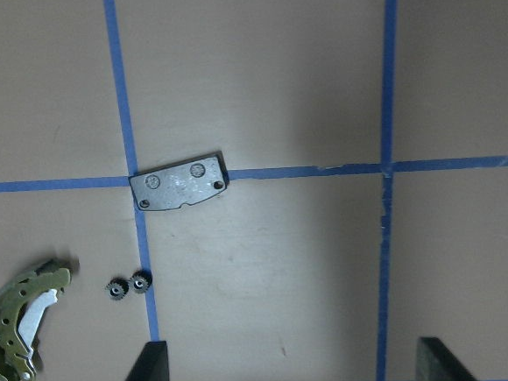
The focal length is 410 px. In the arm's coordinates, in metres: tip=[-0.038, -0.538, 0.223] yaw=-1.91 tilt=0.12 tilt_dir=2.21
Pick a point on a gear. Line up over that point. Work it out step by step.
Gear: pixel (142, 280)
Where the gripper would land: (288, 208)
Offset right in the image ≈ -0.148 m
Offset up in the image ≈ -0.071 m
Image right, in the arm's axes = (cos(yaw), sin(yaw)) = (cos(-1.91), sin(-1.91)) = (-0.333, -0.943)
Image up, in the arm's axes = (-sin(yaw), cos(yaw)) = (0.943, -0.333)
Move = offset right * image right + offset up * image up = -0.148 * (-0.333, -0.943) + (-0.071) * (0.943, -0.333) = (-0.018, 0.163) m
Target = tip + move = (-0.038, -0.538) + (-0.018, 0.163) = (-0.056, -0.375) m
Distance to move = sqrt((-0.018)^2 + 0.163^2) = 0.164 m
Lined up already (within 0.02 m)? 0.164 >= 0.02, so no
